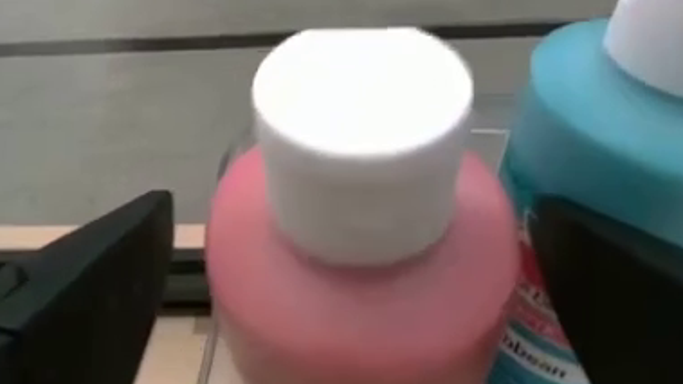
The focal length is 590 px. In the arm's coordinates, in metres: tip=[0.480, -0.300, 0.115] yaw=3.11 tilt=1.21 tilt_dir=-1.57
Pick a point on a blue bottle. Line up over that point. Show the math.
Blue bottle: at (662, 134)
Going straight down, the gripper lands at: (357, 217)
Error right in the image ~ 0.044 m
Error up in the image ~ -0.009 m (as if seen from straight overhead; perspective puts the point's pixel above the landing spot)
Image right, in the arm's axes = (cos(yaw), sin(yaw)) = (cos(3.11), sin(3.11)) = (-1.000, 0.032)
Image up, in the arm's axes = (-sin(yaw), cos(yaw)) = (-0.032, -1.000)
Move = error right * image right + error up * image up = 0.044 * (-1.000, 0.032) + (-0.009) * (-0.032, -1.000) = (-0.044, 0.010) m
New position = tip + move = (0.480, -0.300) + (-0.044, 0.010) = (0.436, -0.290) m
Distance to move = sqrt((-0.044)**2 + 0.010**2) = 0.045 m
Lined up already (within 0.02 m)? 0.045 >= 0.02, so no
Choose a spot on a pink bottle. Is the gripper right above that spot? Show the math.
Pink bottle: at (359, 264)
Going straight down, the gripper lands at: (357, 217)
Error right in the image ~ 0.000 m
Error up in the image ~ -0.023 m
Image right, in the arm's axes = (cos(yaw), sin(yaw)) = (cos(3.11), sin(3.11)) = (-1.000, 0.032)
Image up, in the arm's axes = (-sin(yaw), cos(yaw)) = (-0.032, -1.000)
Move = error right * image right + error up * image up = 0.000 * (-1.000, 0.032) + (-0.023) * (-0.032, -1.000) = (0.001, 0.023) m
New position = tip + move = (0.480, -0.300) + (0.001, 0.023) = (0.481, -0.277) m
Distance to move = sqrt(0.001**2 + 0.023**2) = 0.023 m
Lined up (within 0.02 m)? 0.023 >= 0.02, so no
